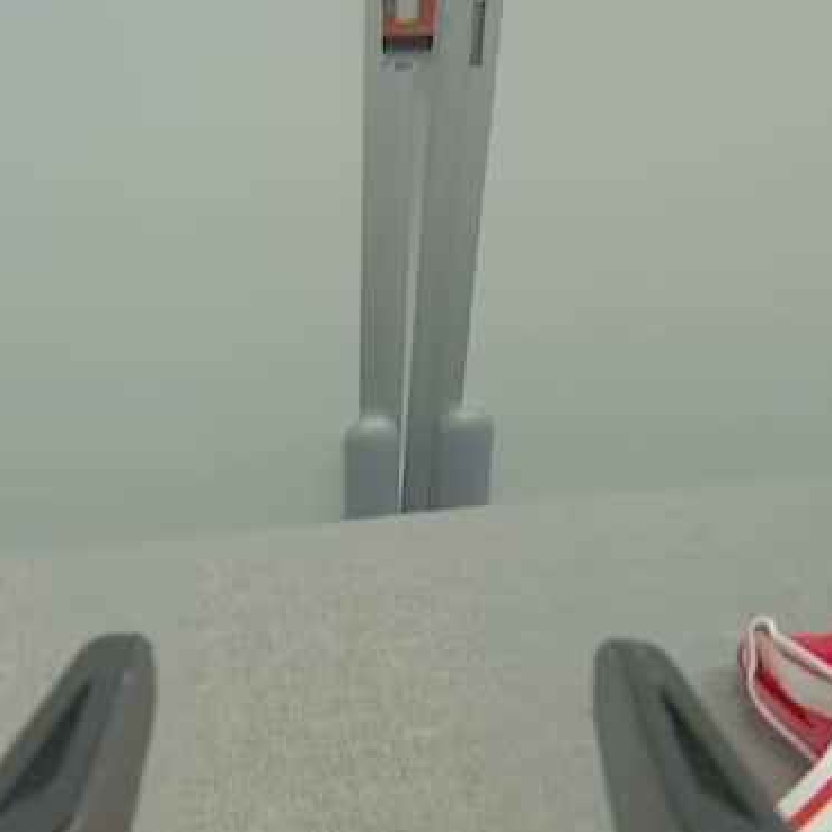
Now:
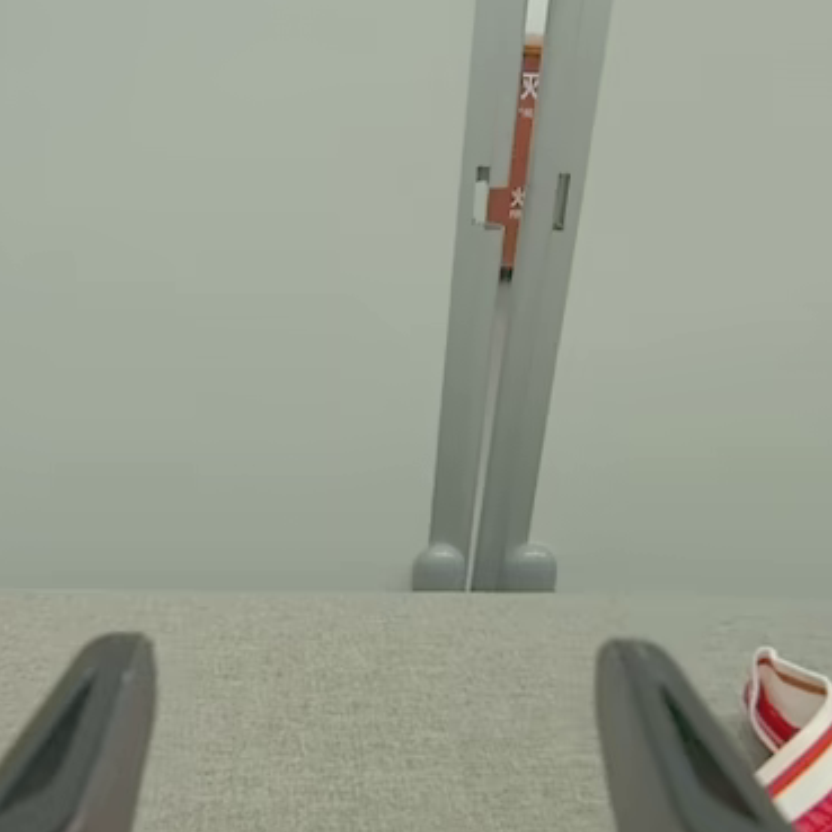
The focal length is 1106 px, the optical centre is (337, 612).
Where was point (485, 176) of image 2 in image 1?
[393, 3]
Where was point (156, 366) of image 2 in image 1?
[44, 255]
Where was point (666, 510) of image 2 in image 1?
[600, 355]
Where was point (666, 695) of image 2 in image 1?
on the gripper
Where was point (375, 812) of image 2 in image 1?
out of view
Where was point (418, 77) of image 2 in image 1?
out of view
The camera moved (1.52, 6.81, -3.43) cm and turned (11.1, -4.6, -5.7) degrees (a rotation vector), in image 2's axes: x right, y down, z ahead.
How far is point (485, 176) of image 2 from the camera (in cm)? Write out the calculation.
Same point in image 1: (393, 3)
Lens distortion: small
Corrected for the turn = (393, 3) rotated by (-11.1, 4.6, 5.7) degrees = (521, 266)
Disparity in y = 266 − 176 = 90 px
Pixels from centre = 266 − 612 = -346 px
Depth = (focal length × move down − pixels from centre × move ahead) / disparity = (1106 × 6.81 − (-346) × (-3.43)) / 90 = (7531.86 − 1186.78) / 90 = 6345.08 / 90 = 70.5 cm
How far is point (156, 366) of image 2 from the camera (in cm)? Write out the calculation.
Same point in image 1: (44, 255)
Lens distortion: small
Corrected for the turn = (44, 255) rotated by (-11.1, 4.6, 5.7) degrees = (172, 463)
Disparity in y = 463 − 366 = 97 px
Pixels from centre = 463 − 612 = -149 px
Depth = (focal length × move down − pixels from centre × move ahead) / disparity = (1106 × 6.81 − (-149) × (-3.43)) / 97 = (7531.86 − 511.07) / 97 = 7020.79 / 97 = 72.4 cm
